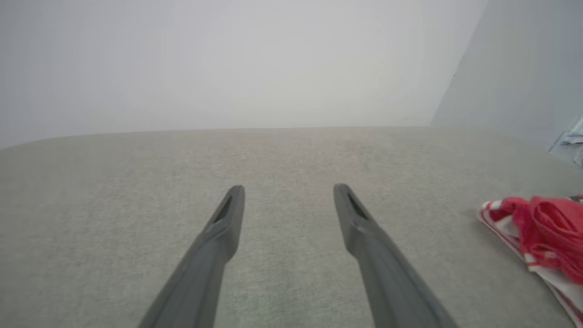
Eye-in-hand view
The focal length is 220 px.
How far does the camera sit from the spot at <515, 171>? Report lengths in millimeters. Return JSON. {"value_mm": 345}
Work out how far the wall @ <227, 59> is from the camera's viewpoint. Report lengths in millimeters. Return JSON. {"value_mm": 487}
Guess how far the spot at <533, 250> is from the lens. Report lengths in millimeters. Return JSON. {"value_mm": 186}
